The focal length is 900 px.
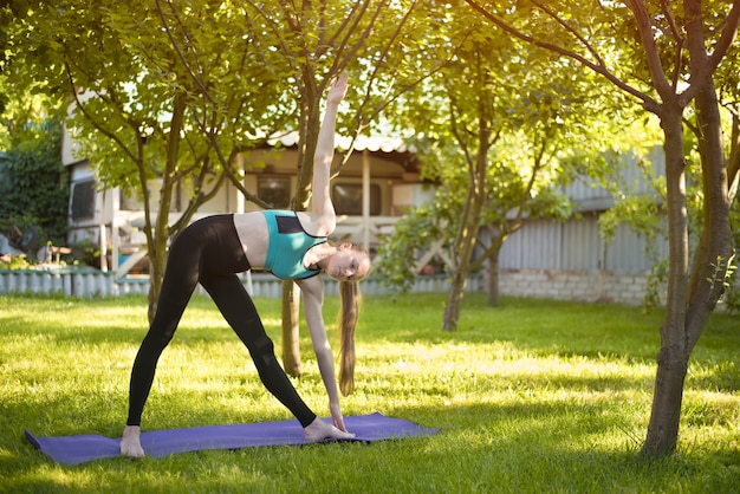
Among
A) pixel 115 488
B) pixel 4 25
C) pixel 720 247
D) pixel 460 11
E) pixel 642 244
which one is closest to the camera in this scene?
pixel 115 488

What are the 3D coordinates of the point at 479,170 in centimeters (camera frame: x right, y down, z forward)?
(129, -90, 1064)

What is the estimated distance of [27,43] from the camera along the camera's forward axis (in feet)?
21.6

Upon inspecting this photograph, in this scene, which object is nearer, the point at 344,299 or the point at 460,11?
the point at 344,299

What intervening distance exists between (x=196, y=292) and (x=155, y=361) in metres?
13.8

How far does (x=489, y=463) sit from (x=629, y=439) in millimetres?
984

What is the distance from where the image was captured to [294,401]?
4906 millimetres

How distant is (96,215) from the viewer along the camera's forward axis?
2003cm

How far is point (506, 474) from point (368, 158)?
15831 millimetres

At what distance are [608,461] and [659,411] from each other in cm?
34

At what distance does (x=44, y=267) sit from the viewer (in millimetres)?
17219

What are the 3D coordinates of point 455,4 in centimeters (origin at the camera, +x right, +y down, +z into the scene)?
(59, -167, 622)

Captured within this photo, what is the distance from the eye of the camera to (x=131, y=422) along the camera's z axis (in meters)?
4.59

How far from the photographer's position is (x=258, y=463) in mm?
4359

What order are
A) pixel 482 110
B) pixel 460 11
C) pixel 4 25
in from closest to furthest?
pixel 4 25 → pixel 460 11 → pixel 482 110

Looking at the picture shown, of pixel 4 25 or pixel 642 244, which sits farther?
pixel 642 244

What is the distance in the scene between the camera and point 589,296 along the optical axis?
58.1 ft

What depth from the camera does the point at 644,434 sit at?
16.4ft

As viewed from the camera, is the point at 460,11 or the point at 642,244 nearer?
the point at 460,11

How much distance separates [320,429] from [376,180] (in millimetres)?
17524

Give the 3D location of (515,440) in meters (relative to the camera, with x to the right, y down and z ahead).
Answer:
(0.80, 1.05, 4.92)

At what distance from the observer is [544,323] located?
12797 mm

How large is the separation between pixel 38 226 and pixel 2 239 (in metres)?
0.82
